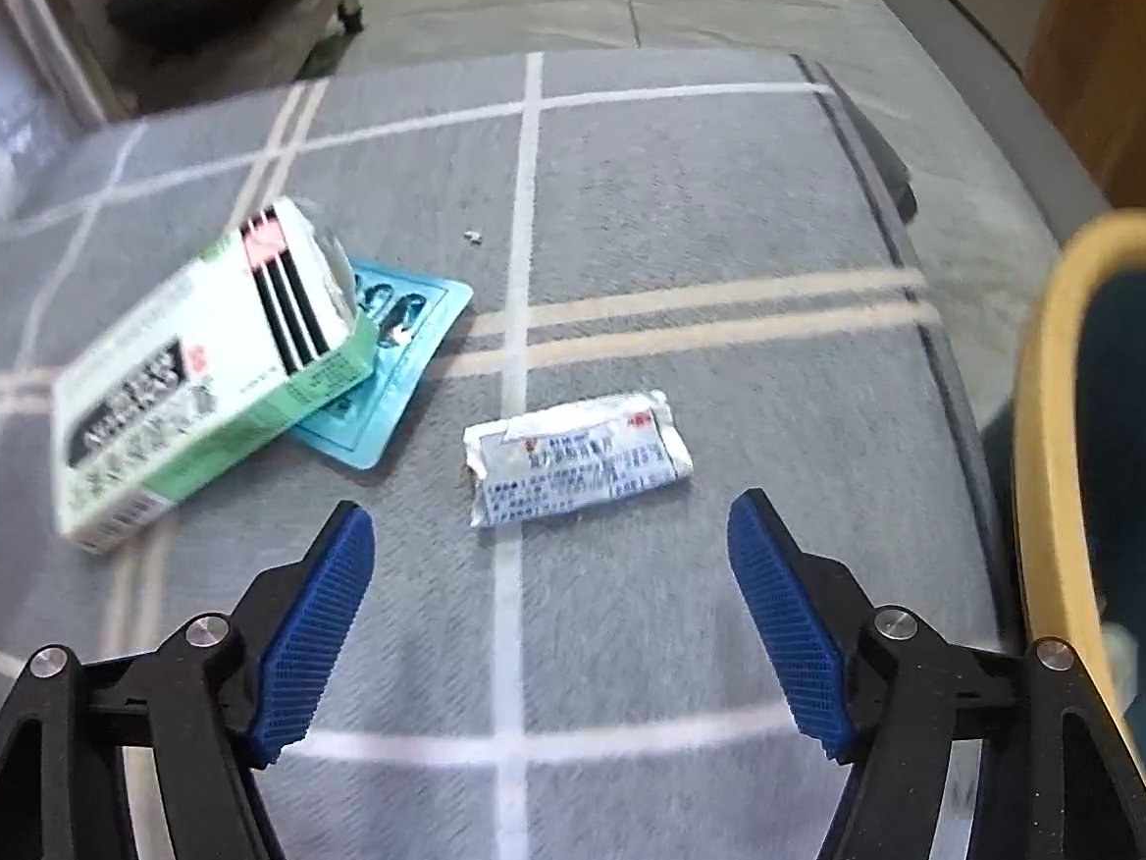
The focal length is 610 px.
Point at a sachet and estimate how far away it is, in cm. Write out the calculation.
Location: (578, 456)
Endpoints: (473, 481), (678, 432)
Span in pixels = sqrt((678 - 473)^2 + (481 - 432)^2) = 211 px
True span ≈ 5.6 cm
Depth = focal length * true span / span in pixels = 610 * 5.6 / 211 = 16.2 cm
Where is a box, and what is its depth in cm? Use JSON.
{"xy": [200, 383], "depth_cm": 15.9}
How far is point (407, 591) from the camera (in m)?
0.148
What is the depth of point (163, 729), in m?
0.050
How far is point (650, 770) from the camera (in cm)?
11.7
